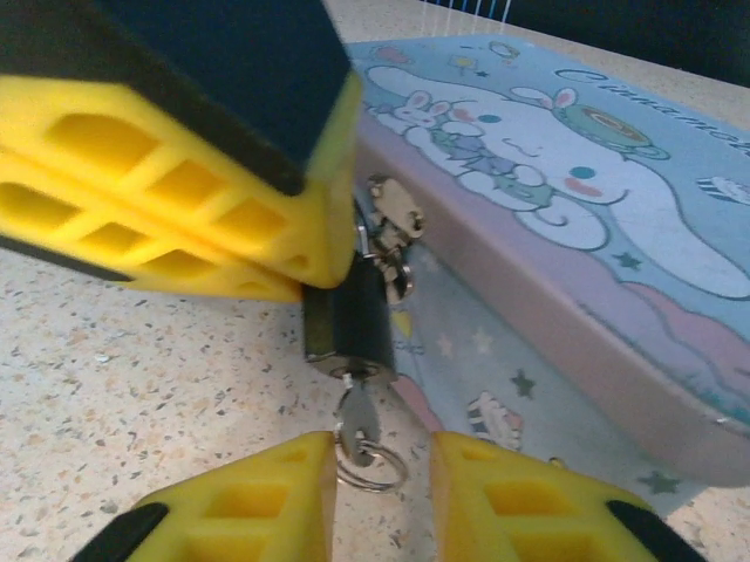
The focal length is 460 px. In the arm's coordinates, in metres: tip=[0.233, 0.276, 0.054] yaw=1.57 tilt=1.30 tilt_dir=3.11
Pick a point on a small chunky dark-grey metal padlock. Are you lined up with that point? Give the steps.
Small chunky dark-grey metal padlock: at (346, 322)
Spot straight below the gripper: (367, 537)
Gap right in the picture ~ -0.009 m
Gap up in the picture ~ 0.017 m
Picture right, in the arm's axes = (cos(yaw), sin(yaw)) = (cos(1.57), sin(1.57)) = (0.001, 1.000)
Picture up, in the arm's axes = (-sin(yaw), cos(yaw)) = (-1.000, 0.001)
Move = gap right * picture right + gap up * picture up = -0.009 * (0.001, 1.000) + 0.017 * (-1.000, 0.001) = (-0.017, -0.009) m
New position = tip + move = (0.233, 0.276) + (-0.017, -0.009) = (0.216, 0.267) m
Length of the move = sqrt((-0.017)**2 + (-0.009)**2) = 0.019 m
Lined up (within 0.02 m)? 0.019 < 0.02, so yes
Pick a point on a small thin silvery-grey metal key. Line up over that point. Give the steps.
Small thin silvery-grey metal key: at (356, 412)
Spot straight below the gripper: (367, 537)
Gap right in the picture ~ -0.005 m
Gap up in the picture ~ 0.009 m
Picture right, in the arm's axes = (cos(yaw), sin(yaw)) = (cos(1.57), sin(1.57)) = (0.001, 1.000)
Picture up, in the arm's axes = (-sin(yaw), cos(yaw)) = (-1.000, 0.001)
Move = gap right * picture right + gap up * picture up = -0.005 * (0.001, 1.000) + 0.009 * (-1.000, 0.001) = (-0.009, -0.005) m
New position = tip + move = (0.233, 0.276) + (-0.009, -0.005) = (0.224, 0.271) m
Length of the move = sqrt((-0.009)**2 + (-0.005)**2) = 0.010 m
Lined up before the move (within 0.02 m)? 0.010 < 0.02, so yes
